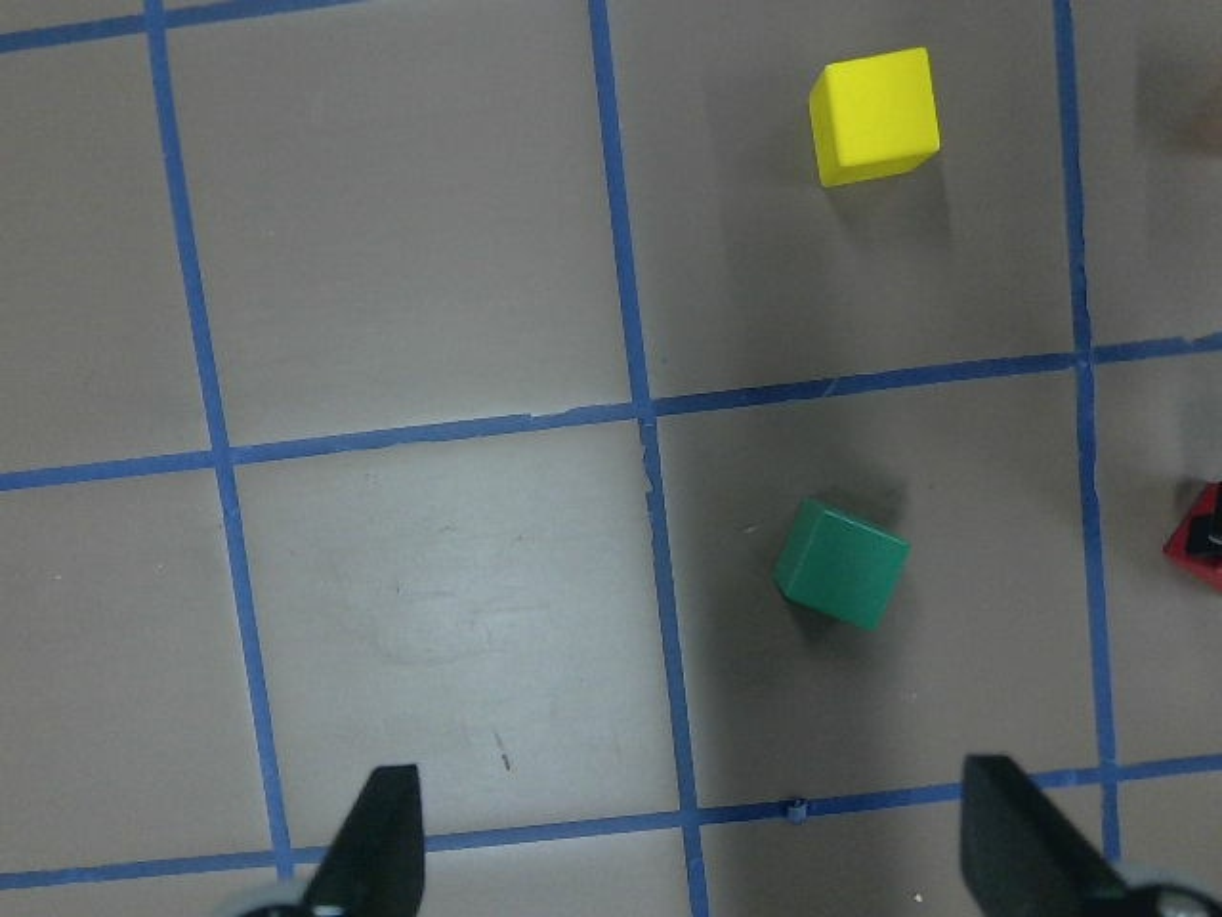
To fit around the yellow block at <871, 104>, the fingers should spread 5.9 cm.
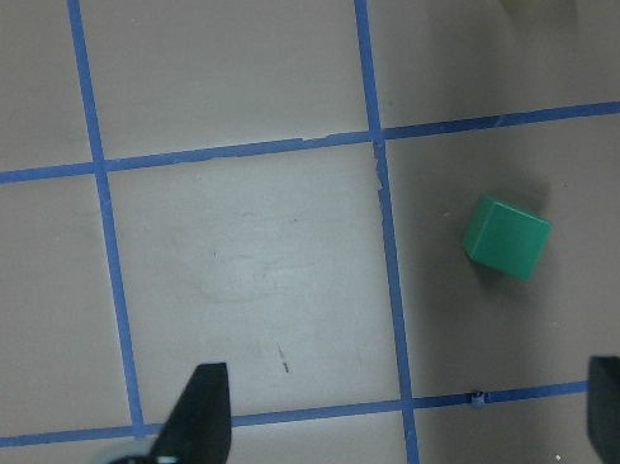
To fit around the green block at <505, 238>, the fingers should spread 5.9 cm.
